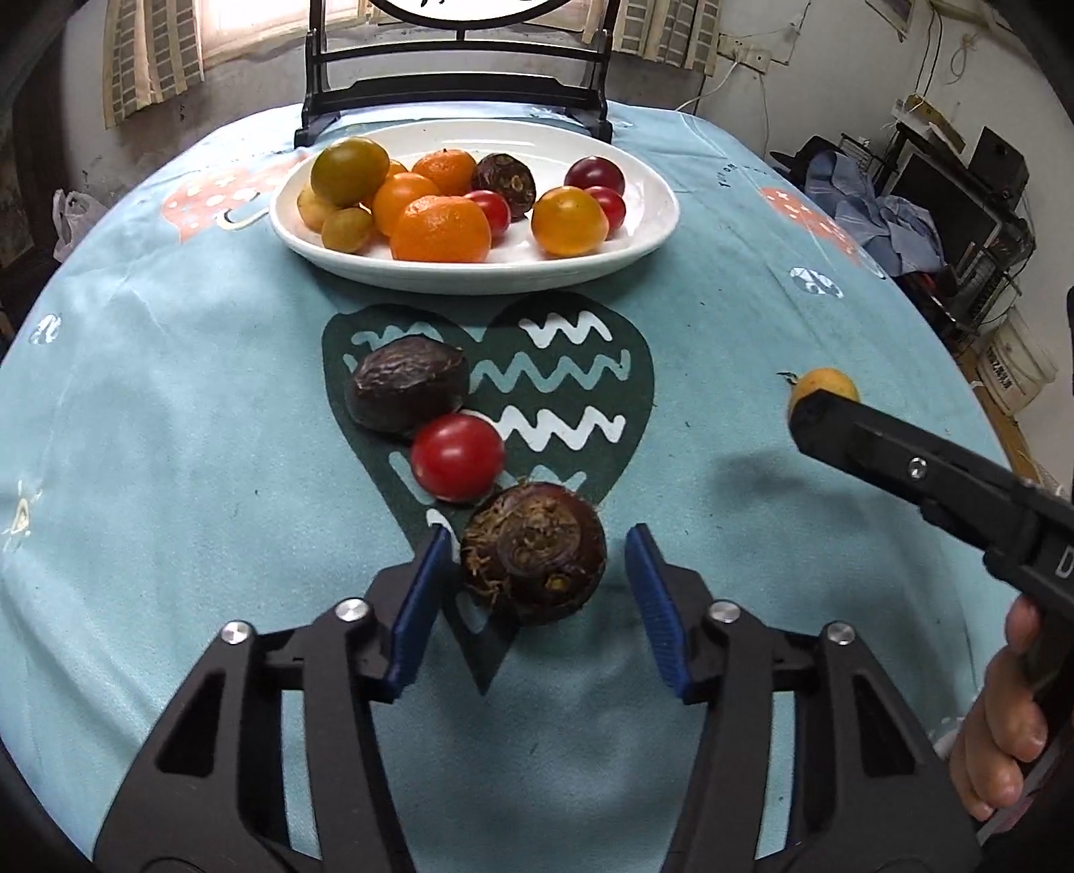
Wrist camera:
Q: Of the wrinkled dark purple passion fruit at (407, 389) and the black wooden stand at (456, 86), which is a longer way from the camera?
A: the black wooden stand
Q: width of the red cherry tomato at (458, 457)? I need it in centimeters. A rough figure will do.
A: ~3 cm
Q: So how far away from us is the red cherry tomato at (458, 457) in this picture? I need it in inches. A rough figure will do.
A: ~5 in
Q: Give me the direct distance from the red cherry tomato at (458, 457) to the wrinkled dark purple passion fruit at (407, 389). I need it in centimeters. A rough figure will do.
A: ~3 cm
